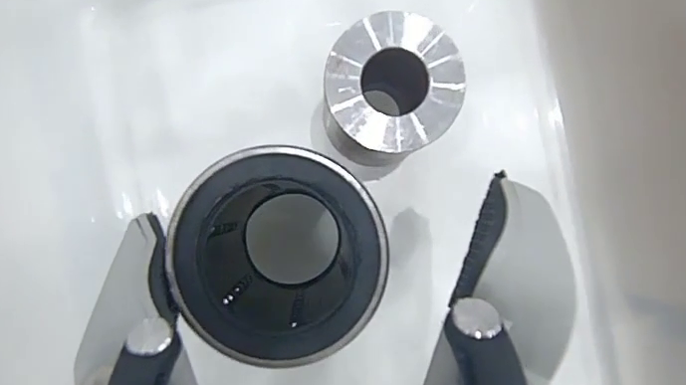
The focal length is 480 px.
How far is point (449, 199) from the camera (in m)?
0.177
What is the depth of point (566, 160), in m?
0.176
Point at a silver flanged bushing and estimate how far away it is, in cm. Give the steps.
Location: (394, 93)
Opposite edges: (394, 11), (394, 163)
Span in the image = 163 - 11 = 152 px
True span ≈ 4.1 cm
Depth = focal length × true span / span in the image = 480 × 4.1 / 152 = 12.9 cm
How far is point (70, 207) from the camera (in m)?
0.174
